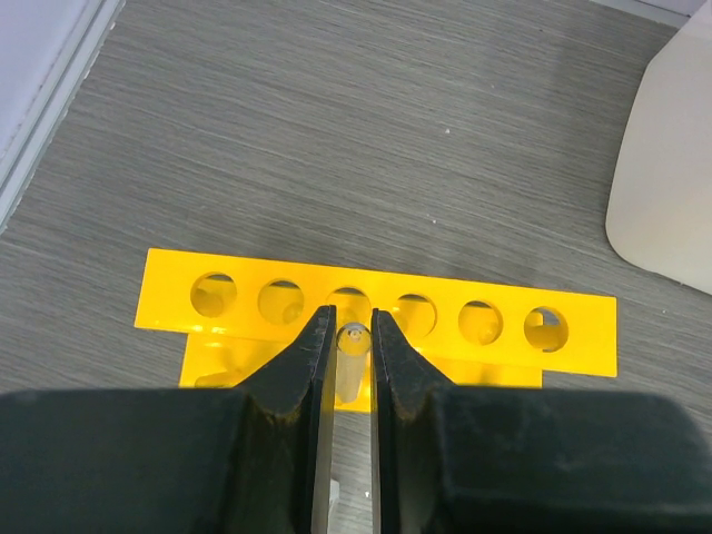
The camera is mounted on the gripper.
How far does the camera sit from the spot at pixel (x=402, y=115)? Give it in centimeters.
about 32.9 cm

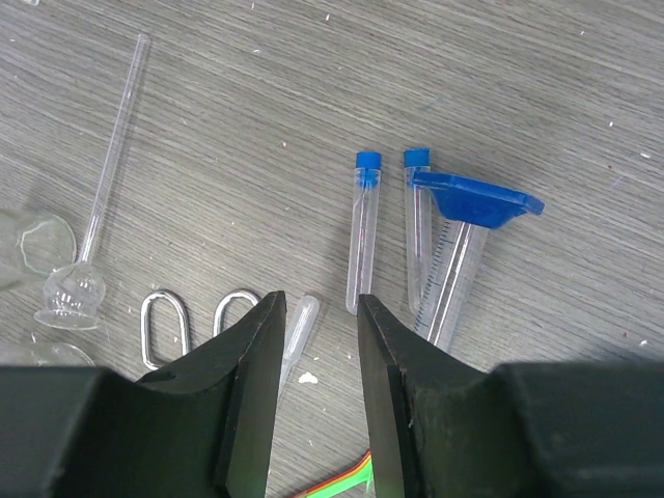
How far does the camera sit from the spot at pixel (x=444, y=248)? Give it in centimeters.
about 18.6 cm

